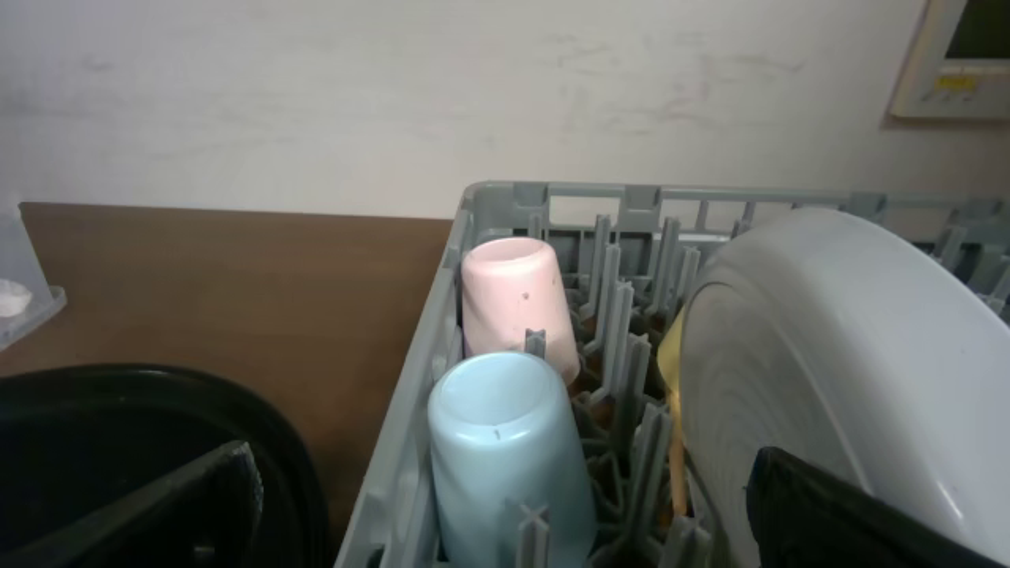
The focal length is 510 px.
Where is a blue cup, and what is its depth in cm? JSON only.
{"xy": [505, 459], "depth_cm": 18.8}
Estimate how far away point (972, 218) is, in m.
0.424
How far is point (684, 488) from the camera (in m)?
0.258
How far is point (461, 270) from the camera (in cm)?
30.9
